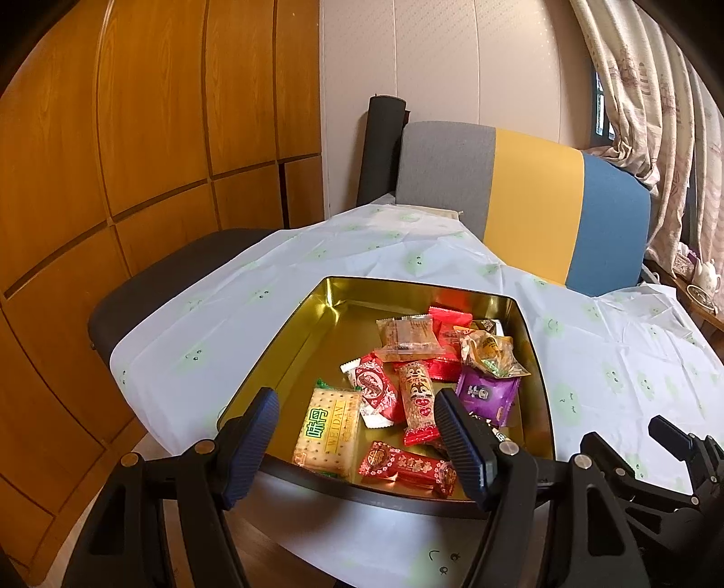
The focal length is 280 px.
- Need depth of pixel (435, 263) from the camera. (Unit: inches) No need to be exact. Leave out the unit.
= 20
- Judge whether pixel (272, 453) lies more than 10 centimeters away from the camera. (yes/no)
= Yes.
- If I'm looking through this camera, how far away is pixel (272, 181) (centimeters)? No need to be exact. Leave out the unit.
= 106
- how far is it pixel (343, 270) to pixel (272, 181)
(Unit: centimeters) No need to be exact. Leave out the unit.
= 82
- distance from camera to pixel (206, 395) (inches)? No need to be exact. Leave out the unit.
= 11
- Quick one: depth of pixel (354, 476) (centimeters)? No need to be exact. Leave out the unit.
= 21
